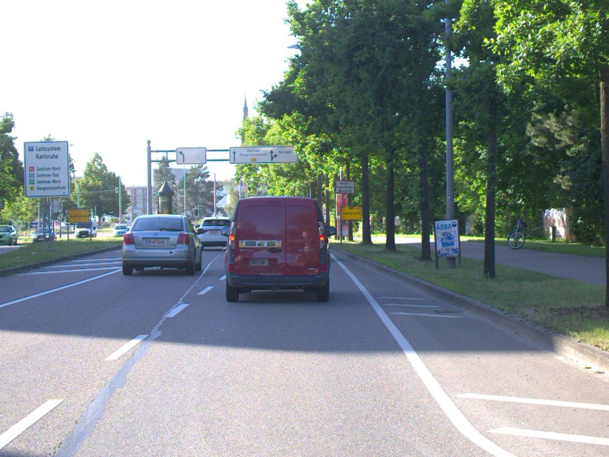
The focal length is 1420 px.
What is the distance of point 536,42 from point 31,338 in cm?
758

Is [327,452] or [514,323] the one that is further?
[514,323]

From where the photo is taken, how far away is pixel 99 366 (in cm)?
1394

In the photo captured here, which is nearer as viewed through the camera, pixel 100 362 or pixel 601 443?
pixel 601 443

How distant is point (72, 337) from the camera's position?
677 inches

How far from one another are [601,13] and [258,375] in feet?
20.4

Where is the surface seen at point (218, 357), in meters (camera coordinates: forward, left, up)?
(15.08, 0.91, -1.36)

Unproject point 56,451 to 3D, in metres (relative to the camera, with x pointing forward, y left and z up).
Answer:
(9.01, 1.57, -1.40)

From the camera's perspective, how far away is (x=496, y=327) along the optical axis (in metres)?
19.0

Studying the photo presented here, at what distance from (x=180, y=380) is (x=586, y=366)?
13.8 feet

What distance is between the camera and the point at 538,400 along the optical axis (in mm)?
11603

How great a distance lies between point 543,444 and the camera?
941 centimetres

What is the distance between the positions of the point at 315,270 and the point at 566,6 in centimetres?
670

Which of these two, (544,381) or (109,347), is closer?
(544,381)

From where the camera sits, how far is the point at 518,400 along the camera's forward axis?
38.1ft

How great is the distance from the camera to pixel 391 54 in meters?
38.1

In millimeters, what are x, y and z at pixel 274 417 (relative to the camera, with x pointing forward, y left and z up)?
(10650, 221, -1407)

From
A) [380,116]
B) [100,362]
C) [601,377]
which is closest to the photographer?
[601,377]

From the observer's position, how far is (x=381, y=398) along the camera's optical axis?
38.9 feet

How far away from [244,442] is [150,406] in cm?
191

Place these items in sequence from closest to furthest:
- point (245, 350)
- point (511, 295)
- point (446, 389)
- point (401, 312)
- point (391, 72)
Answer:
1. point (446, 389)
2. point (245, 350)
3. point (401, 312)
4. point (511, 295)
5. point (391, 72)

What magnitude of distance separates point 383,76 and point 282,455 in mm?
30492

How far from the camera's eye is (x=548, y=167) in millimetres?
66244
